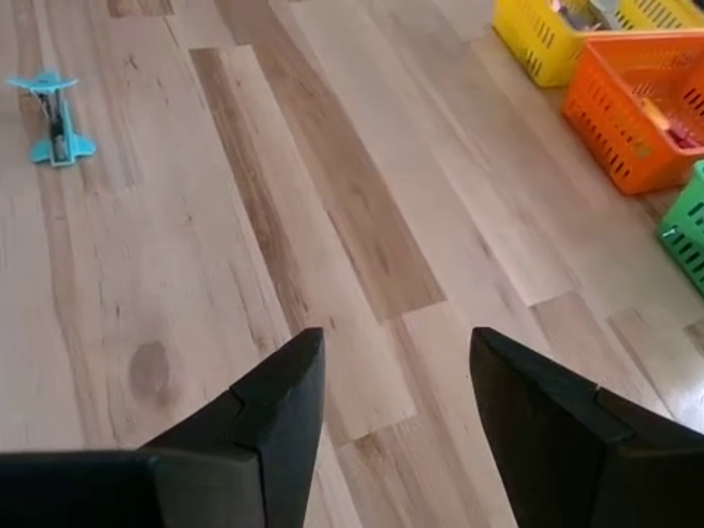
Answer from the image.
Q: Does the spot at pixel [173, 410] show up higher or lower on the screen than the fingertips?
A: lower
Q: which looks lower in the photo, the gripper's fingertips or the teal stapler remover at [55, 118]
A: the gripper's fingertips
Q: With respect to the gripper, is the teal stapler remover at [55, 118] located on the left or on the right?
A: left
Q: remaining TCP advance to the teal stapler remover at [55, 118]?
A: about 175 mm
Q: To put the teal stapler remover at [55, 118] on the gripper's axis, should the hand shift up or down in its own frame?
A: up
